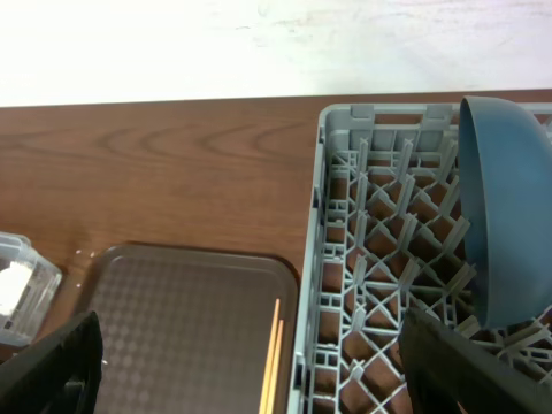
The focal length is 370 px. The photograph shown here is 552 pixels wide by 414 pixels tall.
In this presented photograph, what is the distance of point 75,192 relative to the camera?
0.614 m

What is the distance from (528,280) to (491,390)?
233 mm

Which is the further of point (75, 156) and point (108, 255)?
point (75, 156)

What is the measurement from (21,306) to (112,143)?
1.058ft

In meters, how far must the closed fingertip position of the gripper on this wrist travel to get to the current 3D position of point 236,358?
0.381

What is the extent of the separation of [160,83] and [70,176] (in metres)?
0.231

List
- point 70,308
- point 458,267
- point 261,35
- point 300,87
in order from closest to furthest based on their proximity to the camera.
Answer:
point 458,267, point 70,308, point 261,35, point 300,87

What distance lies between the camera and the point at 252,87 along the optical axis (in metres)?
0.658

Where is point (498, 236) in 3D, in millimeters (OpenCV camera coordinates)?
(143, 19, 249)

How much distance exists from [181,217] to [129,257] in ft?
0.308

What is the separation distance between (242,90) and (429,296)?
451 mm

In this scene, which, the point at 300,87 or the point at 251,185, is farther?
the point at 300,87

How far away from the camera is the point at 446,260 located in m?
0.466

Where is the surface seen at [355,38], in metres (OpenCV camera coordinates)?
(0.118, -0.250, 0.557)

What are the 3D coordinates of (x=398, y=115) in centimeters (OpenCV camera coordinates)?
(16.4, -12.3, 51.0)

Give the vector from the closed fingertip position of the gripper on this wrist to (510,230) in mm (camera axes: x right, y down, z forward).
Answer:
(156, -19, 153)

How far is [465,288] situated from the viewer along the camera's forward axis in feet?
1.439

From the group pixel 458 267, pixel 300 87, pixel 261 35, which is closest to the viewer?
pixel 458 267

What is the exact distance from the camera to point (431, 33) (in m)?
0.540

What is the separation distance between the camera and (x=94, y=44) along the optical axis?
60.8 centimetres

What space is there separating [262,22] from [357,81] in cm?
18.3

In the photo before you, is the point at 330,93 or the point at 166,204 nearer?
the point at 166,204

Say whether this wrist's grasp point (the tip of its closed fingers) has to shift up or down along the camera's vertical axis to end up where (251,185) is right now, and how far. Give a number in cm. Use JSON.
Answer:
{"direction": "up", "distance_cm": 6.7}

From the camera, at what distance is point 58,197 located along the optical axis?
2.011 ft

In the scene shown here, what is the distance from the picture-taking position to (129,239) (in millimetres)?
551

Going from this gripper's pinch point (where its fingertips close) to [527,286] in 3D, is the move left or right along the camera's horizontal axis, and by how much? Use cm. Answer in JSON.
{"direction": "right", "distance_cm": 17.5}

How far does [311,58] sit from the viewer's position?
594 millimetres
